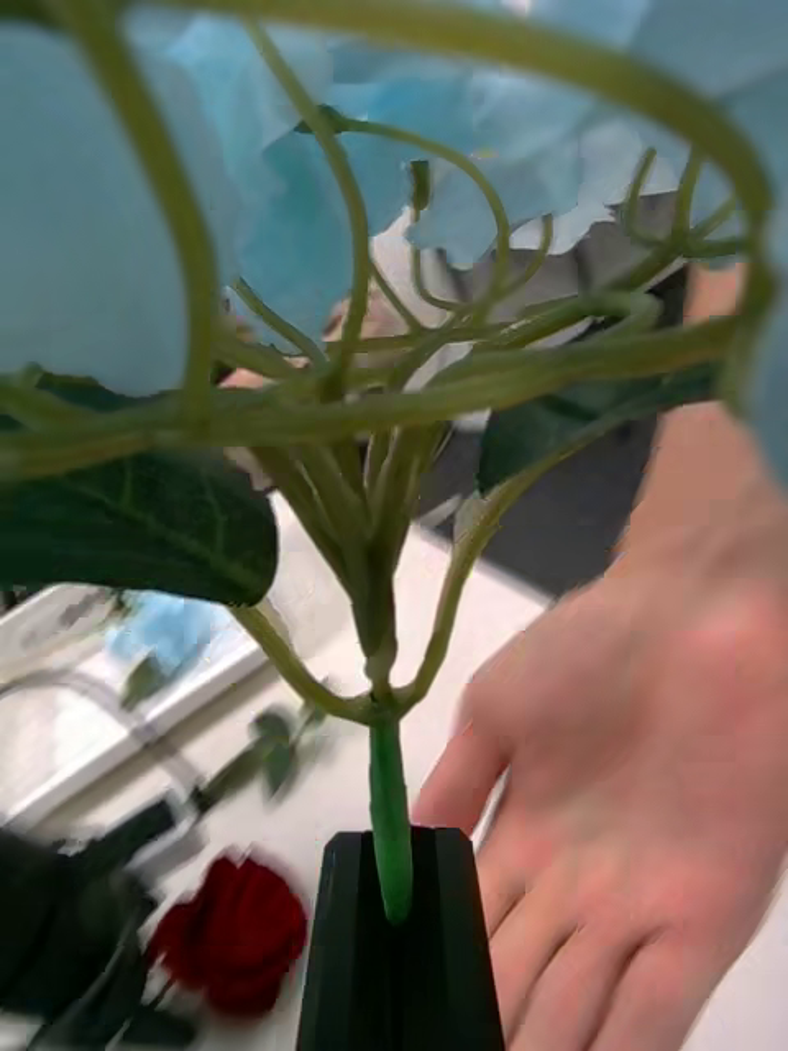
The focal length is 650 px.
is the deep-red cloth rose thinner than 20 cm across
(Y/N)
Y.
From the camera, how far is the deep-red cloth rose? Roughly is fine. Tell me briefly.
Approximately 41 cm.
